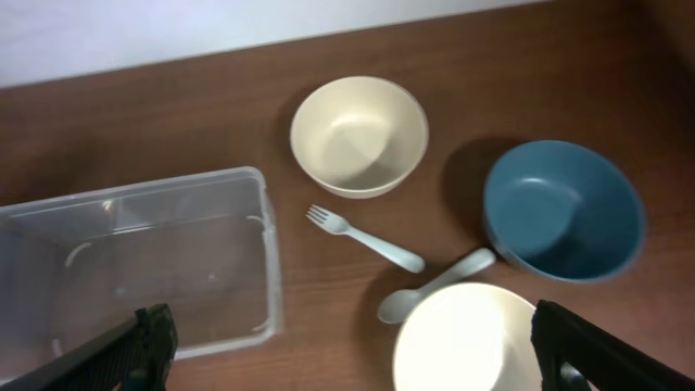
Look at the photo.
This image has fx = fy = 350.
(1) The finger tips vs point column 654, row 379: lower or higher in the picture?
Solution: higher
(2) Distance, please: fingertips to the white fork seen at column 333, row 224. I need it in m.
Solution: ~0.362 metres
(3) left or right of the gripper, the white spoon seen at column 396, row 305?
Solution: right
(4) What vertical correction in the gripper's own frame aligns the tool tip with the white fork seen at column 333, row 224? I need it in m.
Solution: down by 0.154 metres
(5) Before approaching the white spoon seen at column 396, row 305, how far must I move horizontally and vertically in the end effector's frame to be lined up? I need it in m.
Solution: right by 0.060 metres / down by 0.220 metres
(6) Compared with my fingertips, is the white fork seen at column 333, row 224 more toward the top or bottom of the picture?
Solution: top
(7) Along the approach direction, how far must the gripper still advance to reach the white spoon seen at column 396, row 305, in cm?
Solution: ~25.1 centimetres
